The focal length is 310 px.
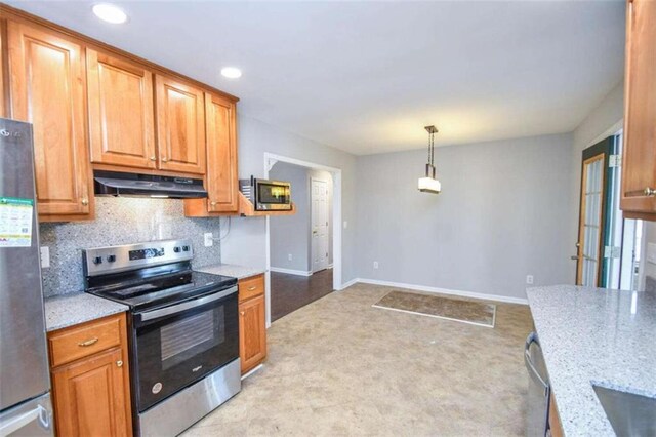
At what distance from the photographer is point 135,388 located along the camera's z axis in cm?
179

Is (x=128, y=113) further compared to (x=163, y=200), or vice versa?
(x=163, y=200)

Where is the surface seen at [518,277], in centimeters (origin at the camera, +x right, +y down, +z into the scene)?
(280, 87, 455)

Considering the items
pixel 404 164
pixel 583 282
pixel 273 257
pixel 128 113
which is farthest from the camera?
pixel 273 257

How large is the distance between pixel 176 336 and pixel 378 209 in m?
4.17

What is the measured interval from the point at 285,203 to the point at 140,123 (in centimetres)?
146

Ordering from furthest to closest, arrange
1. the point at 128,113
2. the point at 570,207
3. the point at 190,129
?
the point at 570,207, the point at 190,129, the point at 128,113

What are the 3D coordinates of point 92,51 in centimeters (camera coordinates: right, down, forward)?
(-140, -99, 184)

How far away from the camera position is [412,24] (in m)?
1.67

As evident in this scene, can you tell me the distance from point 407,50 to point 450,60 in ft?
1.11

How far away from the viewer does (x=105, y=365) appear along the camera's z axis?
1.67 m

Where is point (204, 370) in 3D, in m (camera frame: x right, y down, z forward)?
(-0.85, 1.05, 2.14)

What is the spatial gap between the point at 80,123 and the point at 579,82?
3.52m

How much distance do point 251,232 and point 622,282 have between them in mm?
3448

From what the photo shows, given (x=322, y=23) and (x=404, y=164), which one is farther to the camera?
(x=404, y=164)

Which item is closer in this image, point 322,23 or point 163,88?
point 322,23

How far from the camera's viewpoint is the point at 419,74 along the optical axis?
2.29 metres

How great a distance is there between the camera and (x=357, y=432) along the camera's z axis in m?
2.00

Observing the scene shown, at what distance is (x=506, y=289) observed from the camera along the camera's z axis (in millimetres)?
4645

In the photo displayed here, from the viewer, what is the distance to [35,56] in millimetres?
1619

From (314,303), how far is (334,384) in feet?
6.87

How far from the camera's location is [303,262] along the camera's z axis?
6551 millimetres

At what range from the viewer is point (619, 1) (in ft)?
4.87
